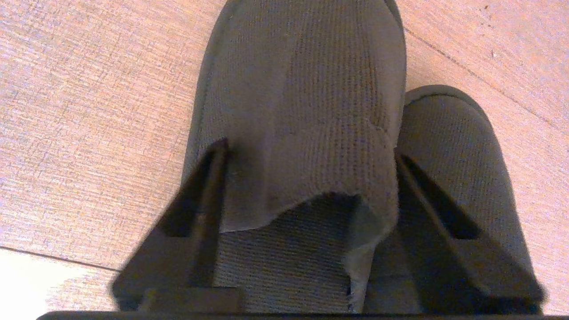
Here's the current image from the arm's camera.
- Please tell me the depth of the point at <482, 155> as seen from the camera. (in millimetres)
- About 158 millimetres
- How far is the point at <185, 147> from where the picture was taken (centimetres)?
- About 14.7 centimetres
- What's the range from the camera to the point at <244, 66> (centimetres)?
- About 12.9 centimetres
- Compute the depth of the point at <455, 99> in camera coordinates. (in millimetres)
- About 183 millimetres
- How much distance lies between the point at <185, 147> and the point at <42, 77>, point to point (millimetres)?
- About 67 millimetres
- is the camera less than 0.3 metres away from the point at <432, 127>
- Yes
